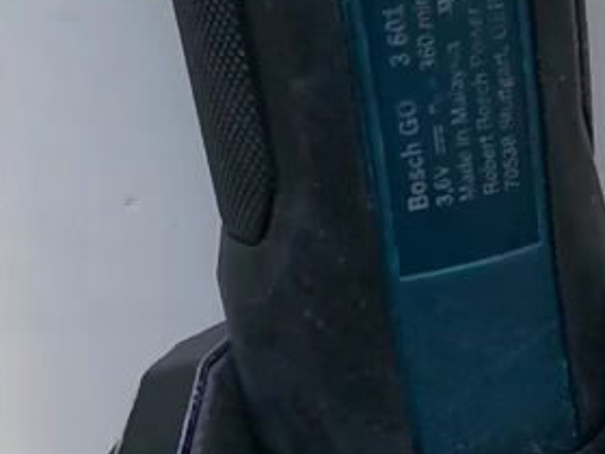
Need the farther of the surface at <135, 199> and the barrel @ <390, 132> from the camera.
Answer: The surface at <135, 199>.
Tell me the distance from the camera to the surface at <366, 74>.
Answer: About 64 millimeters.
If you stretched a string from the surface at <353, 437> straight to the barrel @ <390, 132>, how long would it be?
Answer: About 27 millimeters.
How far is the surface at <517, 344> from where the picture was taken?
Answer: About 70 millimeters.
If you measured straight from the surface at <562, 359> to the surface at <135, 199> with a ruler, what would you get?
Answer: About 52 millimeters.
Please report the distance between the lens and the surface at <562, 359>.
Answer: About 72 millimeters.
